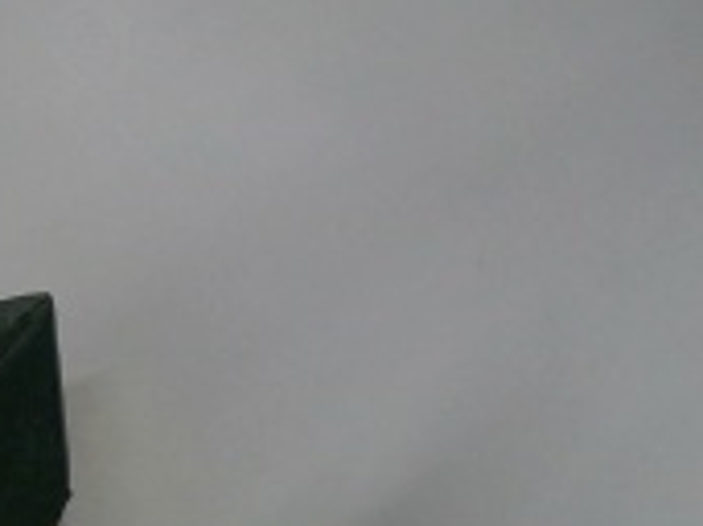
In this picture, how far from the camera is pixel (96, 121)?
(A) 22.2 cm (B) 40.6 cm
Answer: A
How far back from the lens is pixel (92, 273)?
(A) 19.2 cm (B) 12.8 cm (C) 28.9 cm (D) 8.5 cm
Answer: A
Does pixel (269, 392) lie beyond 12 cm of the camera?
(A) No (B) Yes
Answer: B
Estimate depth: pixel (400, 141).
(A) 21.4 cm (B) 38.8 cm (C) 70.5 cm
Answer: A
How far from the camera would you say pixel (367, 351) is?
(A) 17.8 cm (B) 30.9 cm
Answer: A
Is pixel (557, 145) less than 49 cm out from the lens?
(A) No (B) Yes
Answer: B
